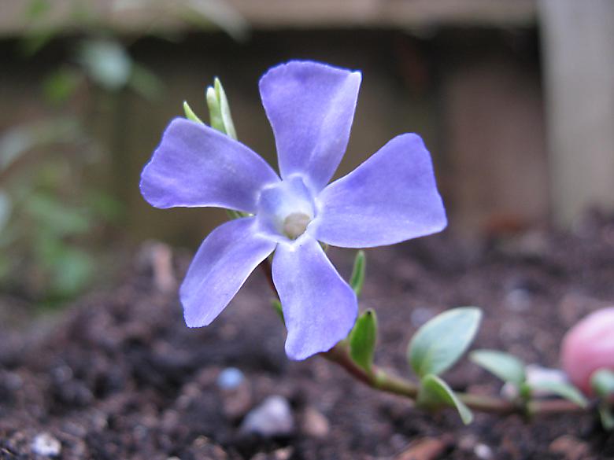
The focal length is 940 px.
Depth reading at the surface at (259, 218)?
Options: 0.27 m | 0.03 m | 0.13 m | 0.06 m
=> 0.13 m
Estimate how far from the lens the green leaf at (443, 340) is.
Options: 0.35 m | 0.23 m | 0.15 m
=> 0.15 m
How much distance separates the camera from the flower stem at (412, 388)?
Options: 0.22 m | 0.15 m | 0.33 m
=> 0.15 m
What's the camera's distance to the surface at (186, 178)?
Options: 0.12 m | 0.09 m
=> 0.12 m
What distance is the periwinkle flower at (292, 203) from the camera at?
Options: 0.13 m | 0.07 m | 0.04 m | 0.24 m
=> 0.13 m
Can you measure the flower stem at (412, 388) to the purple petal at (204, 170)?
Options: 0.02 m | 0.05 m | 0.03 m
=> 0.05 m
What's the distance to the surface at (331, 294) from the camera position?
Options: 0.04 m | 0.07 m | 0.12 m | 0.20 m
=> 0.12 m
